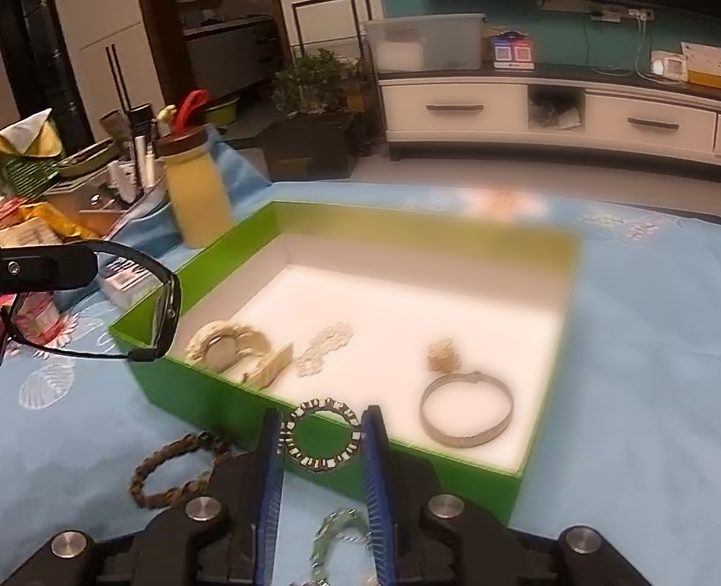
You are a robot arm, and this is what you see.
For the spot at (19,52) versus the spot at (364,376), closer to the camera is the spot at (364,376).
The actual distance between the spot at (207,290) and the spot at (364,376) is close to 15.2 cm.
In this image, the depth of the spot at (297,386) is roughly 31.7 cm.
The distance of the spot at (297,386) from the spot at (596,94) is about 175.0 cm.
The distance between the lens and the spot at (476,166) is 182.1 cm.
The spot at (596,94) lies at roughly 149.3 cm from the camera.
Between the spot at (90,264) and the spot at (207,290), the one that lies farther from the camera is the spot at (207,290).
